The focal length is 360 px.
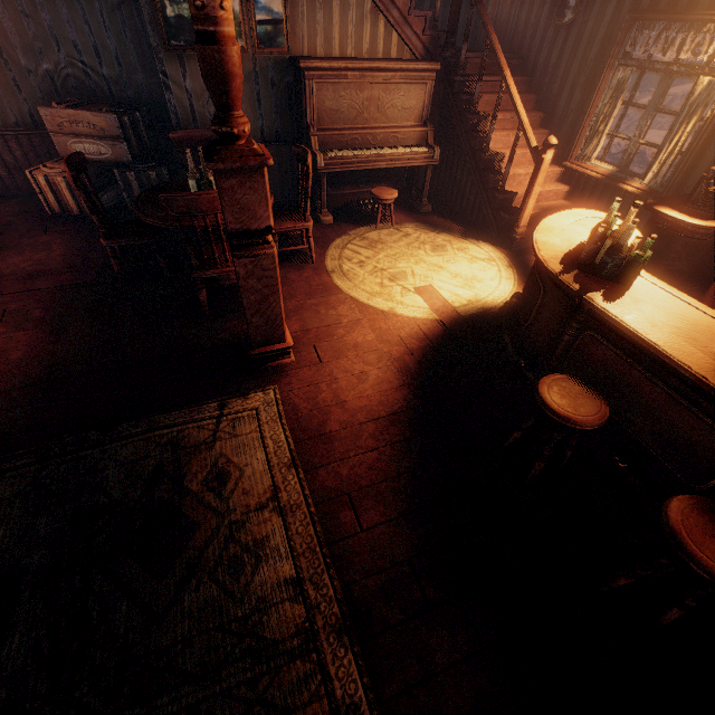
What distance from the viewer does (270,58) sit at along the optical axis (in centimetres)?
473

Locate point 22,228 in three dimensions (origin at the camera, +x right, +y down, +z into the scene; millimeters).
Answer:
(-4526, -1745, 4836)

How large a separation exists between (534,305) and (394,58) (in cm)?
453

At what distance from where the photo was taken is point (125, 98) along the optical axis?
17.8ft

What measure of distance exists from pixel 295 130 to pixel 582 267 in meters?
4.65

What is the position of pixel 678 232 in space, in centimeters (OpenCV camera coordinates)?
(324, -126, 361)

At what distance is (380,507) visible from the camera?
7.52ft

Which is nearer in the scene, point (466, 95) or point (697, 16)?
point (697, 16)

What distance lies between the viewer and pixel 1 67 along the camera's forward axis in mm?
4777

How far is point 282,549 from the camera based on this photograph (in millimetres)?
2053

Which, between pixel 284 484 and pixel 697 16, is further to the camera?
pixel 697 16

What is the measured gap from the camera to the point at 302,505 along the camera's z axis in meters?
2.26

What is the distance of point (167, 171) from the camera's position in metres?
5.13

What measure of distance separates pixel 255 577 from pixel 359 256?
3.73m

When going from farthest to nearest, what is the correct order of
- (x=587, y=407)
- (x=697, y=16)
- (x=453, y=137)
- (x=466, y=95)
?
(x=453, y=137), (x=466, y=95), (x=697, y=16), (x=587, y=407)

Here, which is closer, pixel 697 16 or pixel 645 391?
pixel 645 391

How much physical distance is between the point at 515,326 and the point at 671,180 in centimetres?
282

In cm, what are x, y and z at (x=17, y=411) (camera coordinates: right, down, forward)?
(-257, 41, 270)

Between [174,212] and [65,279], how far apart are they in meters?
2.12

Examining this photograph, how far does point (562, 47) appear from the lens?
5062 mm

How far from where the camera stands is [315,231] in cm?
516

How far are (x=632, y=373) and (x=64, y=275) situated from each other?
545 centimetres

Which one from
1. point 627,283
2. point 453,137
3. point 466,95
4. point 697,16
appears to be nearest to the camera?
point 627,283
